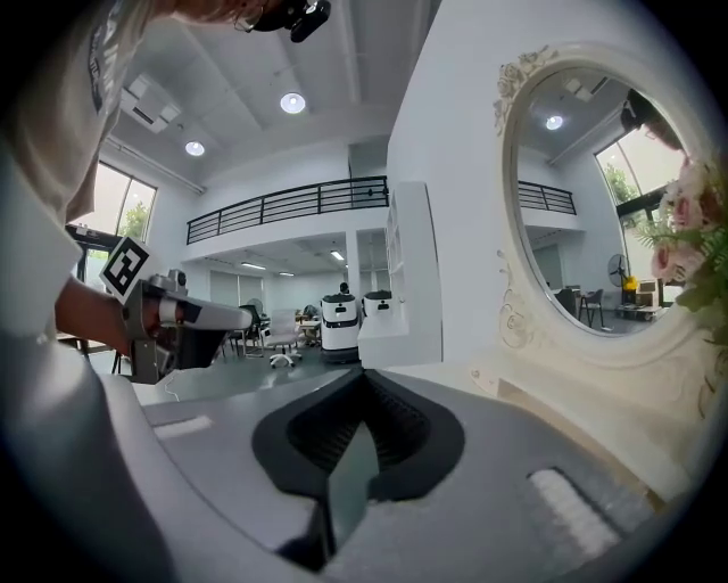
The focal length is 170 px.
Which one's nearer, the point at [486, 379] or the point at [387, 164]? point at [486, 379]
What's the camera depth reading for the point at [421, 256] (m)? 1.14
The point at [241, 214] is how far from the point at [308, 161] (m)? 2.03
